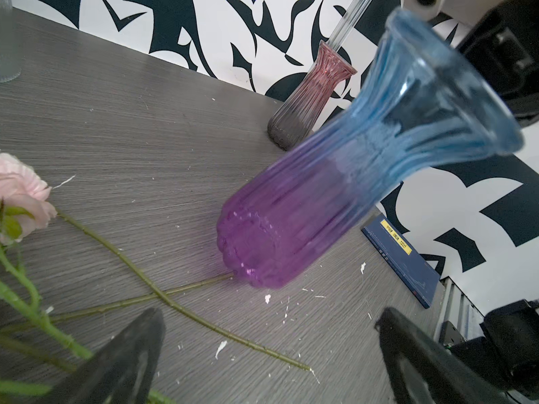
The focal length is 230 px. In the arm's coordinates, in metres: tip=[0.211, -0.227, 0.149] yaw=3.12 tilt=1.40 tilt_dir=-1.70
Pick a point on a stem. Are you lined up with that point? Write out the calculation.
Stem: at (99, 309)
Spot straight below the gripper: (166, 402)
Gap right in the picture ≈ -0.069 m
Gap up in the picture ≈ 0.046 m
Picture right, in the arm's axes = (cos(yaw), sin(yaw)) = (cos(3.12), sin(3.12)) = (-1.000, 0.022)
Picture up, in the arm's axes = (-sin(yaw), cos(yaw)) = (-0.022, -1.000)
Move = gap right × picture right + gap up × picture up = -0.069 × (-1.000, 0.022) + 0.046 × (-0.022, -1.000) = (0.068, -0.048) m
New position = tip + move = (0.211, -0.227) + (0.068, -0.048) = (0.279, -0.275) m
Length of the move = √(0.068² + (-0.048)²) = 0.083 m
Lined up (within 0.02 m)? 0.083 ≥ 0.02, so no
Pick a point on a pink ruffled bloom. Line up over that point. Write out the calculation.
Pink ruffled bloom: at (14, 181)
Spot straight below the gripper: (166, 402)
Gap right in the picture ≈ -0.149 m
Gap up in the picture ≈ 0.083 m
Picture right, in the arm's axes = (cos(yaw), sin(yaw)) = (cos(3.12), sin(3.12)) = (-1.000, 0.022)
Picture up, in the arm's axes = (-sin(yaw), cos(yaw)) = (-0.022, -1.000)
Move = gap right × picture right + gap up × picture up = -0.149 × (-1.000, 0.022) + 0.083 × (-0.022, -1.000) = (0.147, -0.086) m
New position = tip + move = (0.211, -0.227) + (0.147, -0.086) = (0.358, -0.313) m
Length of the move = √(0.147² + (-0.086)²) = 0.170 m
Lined up already (within 0.02 m)? 0.170 ≥ 0.02, so no
